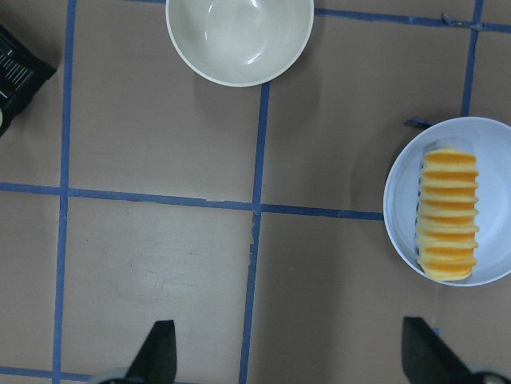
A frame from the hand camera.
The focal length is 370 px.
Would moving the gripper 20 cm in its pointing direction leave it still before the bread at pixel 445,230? Yep
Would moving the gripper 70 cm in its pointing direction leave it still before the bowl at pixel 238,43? Nope
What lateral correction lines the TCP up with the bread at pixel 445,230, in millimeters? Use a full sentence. For the fingers to line up with the bread at pixel 445,230, the hand should shift 196 mm right.
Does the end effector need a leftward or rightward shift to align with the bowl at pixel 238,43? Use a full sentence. In this image, the bowl at pixel 238,43 sits on the gripper's left.
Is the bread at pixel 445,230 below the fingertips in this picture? Nope.
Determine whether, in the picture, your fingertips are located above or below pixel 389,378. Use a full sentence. In the picture, the fingertips are above pixel 389,378.
